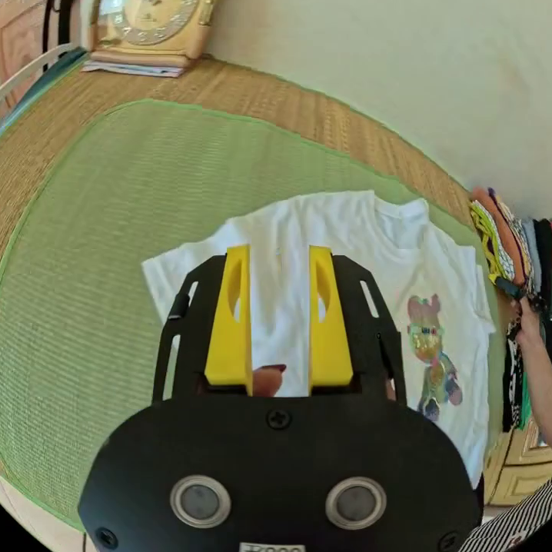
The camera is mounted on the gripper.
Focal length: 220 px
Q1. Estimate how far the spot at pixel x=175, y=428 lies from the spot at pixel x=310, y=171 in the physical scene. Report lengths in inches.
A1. 18.3

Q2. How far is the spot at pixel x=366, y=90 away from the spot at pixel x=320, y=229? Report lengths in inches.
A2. 24.0

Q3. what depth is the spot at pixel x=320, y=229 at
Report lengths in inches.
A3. 14.7

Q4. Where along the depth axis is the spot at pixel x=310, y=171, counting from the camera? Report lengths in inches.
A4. 16.5

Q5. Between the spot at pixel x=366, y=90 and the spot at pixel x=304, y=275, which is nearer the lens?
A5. spot at pixel x=304, y=275

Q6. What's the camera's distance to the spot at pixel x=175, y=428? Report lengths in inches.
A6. 1.8

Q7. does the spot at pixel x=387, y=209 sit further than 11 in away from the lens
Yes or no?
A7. yes

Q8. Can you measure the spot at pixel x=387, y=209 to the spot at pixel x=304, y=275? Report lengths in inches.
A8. 11.6

